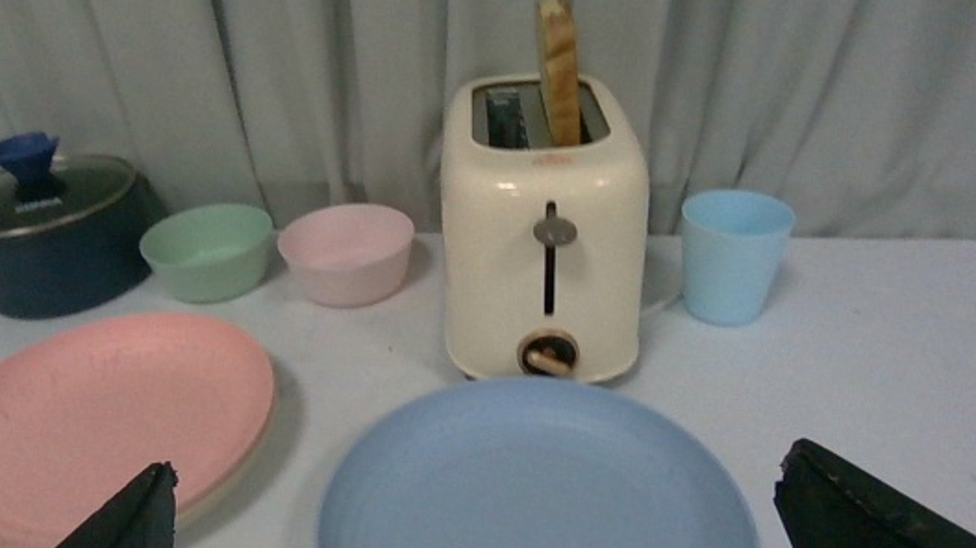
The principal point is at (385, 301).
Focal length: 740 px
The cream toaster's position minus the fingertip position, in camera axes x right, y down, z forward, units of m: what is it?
(0.085, -0.072, 0.338)

